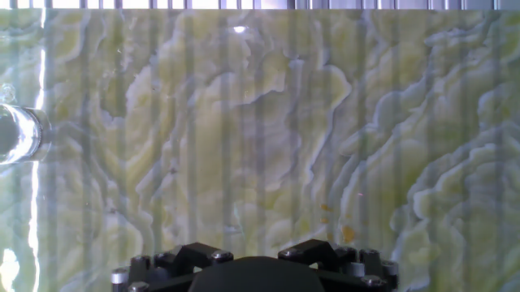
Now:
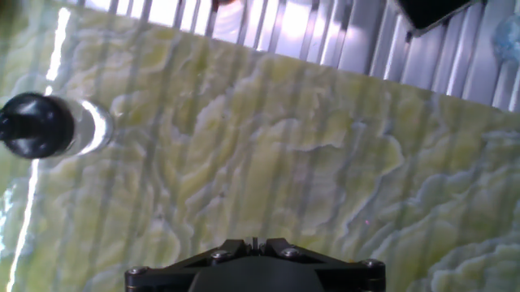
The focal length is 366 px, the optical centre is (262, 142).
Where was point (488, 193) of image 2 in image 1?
[447, 99]
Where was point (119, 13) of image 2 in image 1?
[20, 8]
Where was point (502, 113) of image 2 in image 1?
[438, 13]
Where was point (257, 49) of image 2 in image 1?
[172, 8]
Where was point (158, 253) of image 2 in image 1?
[120, 250]
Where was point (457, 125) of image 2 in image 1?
[396, 37]
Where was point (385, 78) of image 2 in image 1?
[311, 7]
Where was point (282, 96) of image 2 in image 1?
[210, 53]
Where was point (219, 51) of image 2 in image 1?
[133, 20]
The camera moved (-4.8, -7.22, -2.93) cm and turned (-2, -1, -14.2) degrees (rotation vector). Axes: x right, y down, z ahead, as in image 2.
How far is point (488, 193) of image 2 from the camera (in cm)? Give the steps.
Match in image 1: (447, 99)
Lens distortion: small
Corrected for the turn = (447, 99) rotated by (2, 1, 14.2) degrees = (462, 134)
Disparity in y = 134 - 193 = -59 px
Pixels from centre = 134 - 142 = -8 px
Depth = (focal length · move down - pixels from centre · move ahead) / disparity = (366 · (-7.22) - (-8) · (-2.93)) / (-59) = (-2642.52 - 23.44) / (-59) = -2665.96 / (-59) = 45.2 cm
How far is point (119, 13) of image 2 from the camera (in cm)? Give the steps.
Match in image 1: (20, 8)
Lens distortion: small
Corrected for the turn = (20, 8) rotated by (2, 1, 14.2) degrees = (67, -60)
Disparity in y = -60 - 13 = -73 px
Pixels from centre = -60 - 142 = -202 px
Depth = (focal length · move down - pixels from centre · move ahead) / disparity = (366 · (-7.22) - (-202) · (-2.93)) / (-73) = (-2642.52 - 591.86) / (-73) = -3234.38 / (-73) = 44.3 cm
